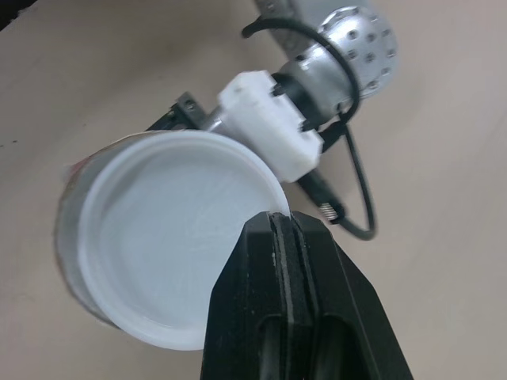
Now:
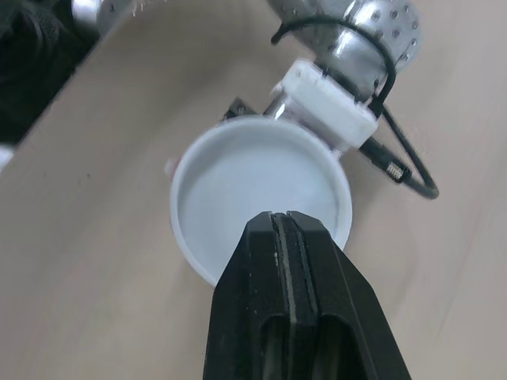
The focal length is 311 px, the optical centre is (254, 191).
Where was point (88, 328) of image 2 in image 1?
out of view
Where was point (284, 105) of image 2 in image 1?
[220, 122]
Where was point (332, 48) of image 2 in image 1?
[300, 59]
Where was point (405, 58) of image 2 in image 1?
[373, 87]
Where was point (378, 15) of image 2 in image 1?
[354, 35]
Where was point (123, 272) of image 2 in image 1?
[37, 252]
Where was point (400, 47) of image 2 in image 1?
[370, 74]
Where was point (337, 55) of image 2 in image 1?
[304, 68]
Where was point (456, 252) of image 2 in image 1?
[388, 282]
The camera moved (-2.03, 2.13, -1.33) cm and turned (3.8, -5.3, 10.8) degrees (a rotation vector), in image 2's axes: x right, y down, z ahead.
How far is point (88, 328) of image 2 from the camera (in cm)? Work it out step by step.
In image 1: out of view, so can't triangulate
Depth by eye ≈ 23.8 cm
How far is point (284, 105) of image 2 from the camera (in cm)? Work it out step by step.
In image 1: (220, 122)
Lens distortion: small
With the camera's turn undone = (220, 122) rotated by (-3.8, 5.3, -10.8) degrees = (239, 148)
Shift in x = 239 - 284 = -45 px
Pixels from centre = 239 - 254 = -15 px
Depth = (focal length · move right - pixels from centre · move ahead) / shift = (311 · (-2.03) - (-15) · (-1.33)) / (-45) = (-631.33 - 19.95) / (-45) = -651.28 / (-45) = 14.5 cm
